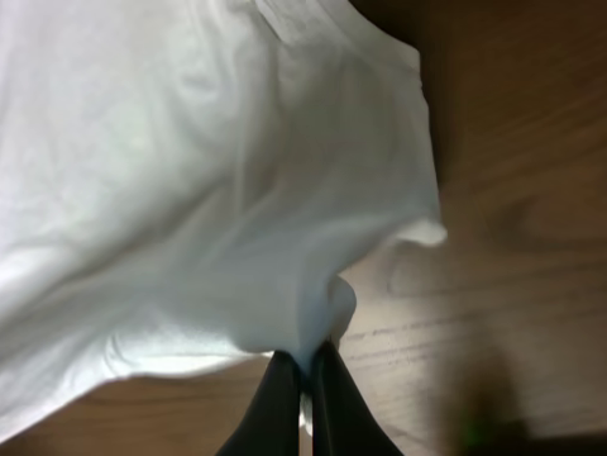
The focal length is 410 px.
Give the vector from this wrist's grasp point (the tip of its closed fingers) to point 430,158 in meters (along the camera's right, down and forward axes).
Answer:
(0.086, -0.081, 0.180)

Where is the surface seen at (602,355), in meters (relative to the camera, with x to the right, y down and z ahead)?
(0.212, 0.090, 0.289)

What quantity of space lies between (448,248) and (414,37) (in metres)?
0.146

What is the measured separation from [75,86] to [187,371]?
0.852 ft

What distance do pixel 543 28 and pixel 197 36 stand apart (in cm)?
23.0

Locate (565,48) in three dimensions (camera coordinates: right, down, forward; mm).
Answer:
(162, -110, 251)

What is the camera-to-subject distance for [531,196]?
275 millimetres

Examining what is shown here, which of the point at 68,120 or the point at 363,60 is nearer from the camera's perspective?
the point at 363,60

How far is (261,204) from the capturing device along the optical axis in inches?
12.04

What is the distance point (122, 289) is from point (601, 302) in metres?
0.367

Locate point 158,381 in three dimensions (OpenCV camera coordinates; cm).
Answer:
(-13.5, 14.3, 38.0)

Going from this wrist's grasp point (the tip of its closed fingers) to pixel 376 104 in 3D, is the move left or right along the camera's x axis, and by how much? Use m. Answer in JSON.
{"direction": "right", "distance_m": 0.050}

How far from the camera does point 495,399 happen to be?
313 mm

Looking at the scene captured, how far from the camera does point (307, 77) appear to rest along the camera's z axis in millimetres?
284

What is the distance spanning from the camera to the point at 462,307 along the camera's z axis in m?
0.302

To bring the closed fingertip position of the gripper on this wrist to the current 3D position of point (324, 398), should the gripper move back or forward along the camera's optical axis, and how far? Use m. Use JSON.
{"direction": "back", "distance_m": 0.027}

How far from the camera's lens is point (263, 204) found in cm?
30.5

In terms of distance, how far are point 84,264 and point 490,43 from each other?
362mm

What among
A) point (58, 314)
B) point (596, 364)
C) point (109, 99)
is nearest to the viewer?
point (596, 364)

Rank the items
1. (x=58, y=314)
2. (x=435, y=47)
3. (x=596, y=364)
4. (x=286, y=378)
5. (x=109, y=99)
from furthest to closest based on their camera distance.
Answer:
(x=58, y=314) → (x=109, y=99) → (x=596, y=364) → (x=435, y=47) → (x=286, y=378)

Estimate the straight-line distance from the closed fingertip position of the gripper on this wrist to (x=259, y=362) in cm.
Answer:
27.2

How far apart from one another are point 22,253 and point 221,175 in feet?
0.706

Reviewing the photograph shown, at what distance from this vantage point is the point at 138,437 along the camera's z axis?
40.1 cm

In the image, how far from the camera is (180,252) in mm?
331

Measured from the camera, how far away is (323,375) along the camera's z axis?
76 millimetres

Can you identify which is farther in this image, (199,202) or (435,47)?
(199,202)
